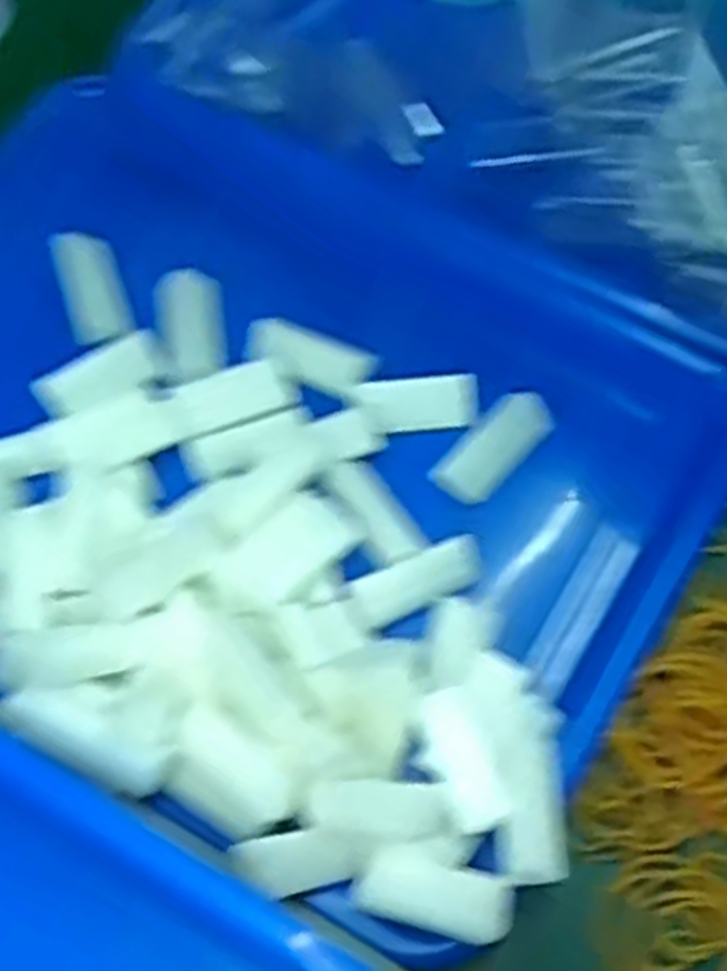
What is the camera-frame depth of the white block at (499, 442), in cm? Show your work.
Edge pixels: (541, 398), (448, 495)
True span across the view ≈ 5.1 cm
Apparent span = √((541 − 448)² + (495 − 398)²) = 134 px
Focal length ≈ 1070 px
Distance = focal length × true span ÷ apparent span = 1070 × 5.1 ÷ 134 = 40.7 cm
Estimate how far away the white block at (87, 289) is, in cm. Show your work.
Edge pixels: (74, 232), (108, 341)
True span across the view ≈ 4.7 cm
Apparent span = √((108 − 74)² + (341 − 232)²) = 114 px
Distance = focal length × true span ÷ apparent span = 1070 × 4.7 ÷ 114 = 44.1 cm
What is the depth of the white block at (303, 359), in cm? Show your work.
Edge pixels: (248, 332), (368, 378)
True span across the view ≈ 5.1 cm
Apparent span = √((368 − 248)² + (378 − 332)²) = 129 px
Distance = focal length × true span ÷ apparent span = 1070 × 5.1 ÷ 129 = 42.3 cm
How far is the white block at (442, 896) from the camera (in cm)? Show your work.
Edge pixels: (362, 873), (512, 919)
True span across the view ≈ 4.8 cm
Apparent span = √((512 − 362)² + (919 − 873)²) = 157 px
Distance = focal length × true span ÷ apparent span = 1070 × 4.8 ÷ 157 = 32.7 cm
